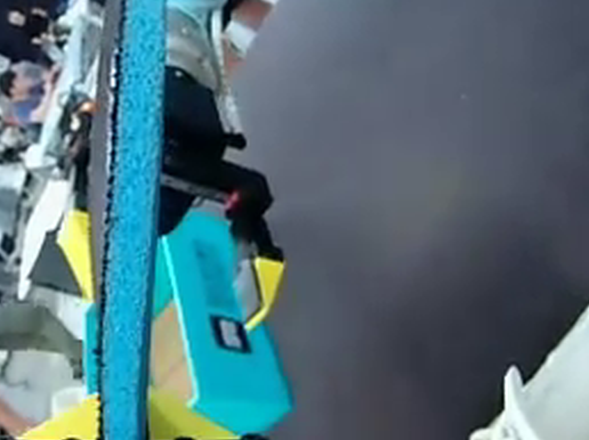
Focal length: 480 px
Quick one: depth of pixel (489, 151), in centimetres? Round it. 47
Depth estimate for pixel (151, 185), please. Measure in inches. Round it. 3
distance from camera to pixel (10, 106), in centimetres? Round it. 335
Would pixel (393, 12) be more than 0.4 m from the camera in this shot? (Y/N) Y
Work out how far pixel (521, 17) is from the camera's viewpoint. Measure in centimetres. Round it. 47
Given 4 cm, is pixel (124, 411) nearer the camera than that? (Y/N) N
